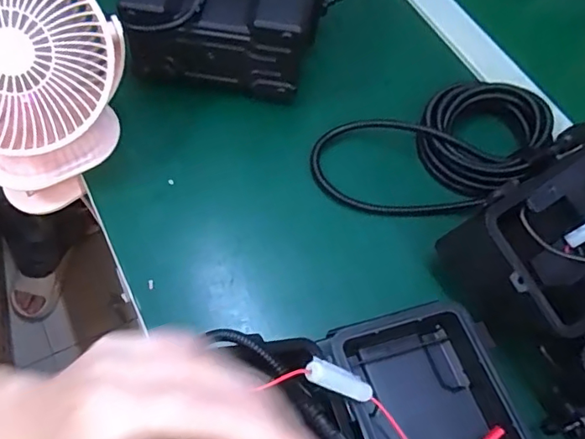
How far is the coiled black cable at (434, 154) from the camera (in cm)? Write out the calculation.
Endpoints: (320, 190), (552, 111)
Real span ≈ 22.1 cm
Span in the image = √((552 - 320)² + (190 - 111)²) = 245 px
Focal length ≈ 530 px
Depth = focal length × real span / span in the image = 530 × 22.1 / 245 = 47.8 cm
